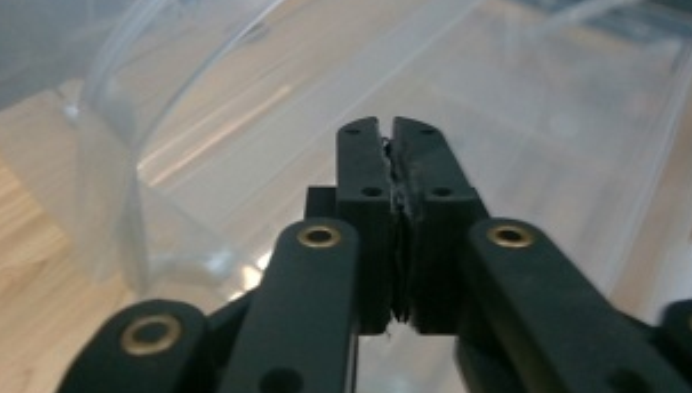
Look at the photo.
Range to point [684, 186] (cm)? Return JSON. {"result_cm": 39.6}
Can you measure point [412, 186] to point [103, 298] (cm)? Return JSON. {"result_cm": 29.2}
What distance separates point [599, 257] from the camera (cm)? Return JSON. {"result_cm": 34.9}
Which one is more distant from the lens: point [409, 373] or point [412, 186]? Return JSON. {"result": "point [409, 373]"}
